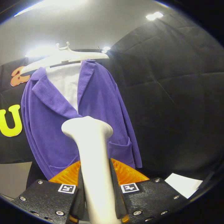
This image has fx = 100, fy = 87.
Q: What distance separates the garment steamer at <95, 168> from the camera? Report lengths in centimetres.
A: 9.9 cm.
Q: Checking: how far is pixel <157, 166> from the garment steamer at <95, 168>? Report lengths in centimetres.
A: 86.3 cm.
Q: Camera distance of the purple jacket at <94, 99>? Report lengths in centimetres.
A: 34.0 cm.
Q: How far apart are the purple jacket at <94, 99> and pixel <124, 69> in real space, point to point? Report lengths in centimetres.
A: 73.1 cm.
Q: how far apart pixel <137, 94> and pixel <168, 67>
Report lengths in centimetres.
A: 37.9 cm.
Q: What depth would a depth sensor at the camera report for pixel <124, 69>? Report lengths in centimetres.
A: 90.5 cm.
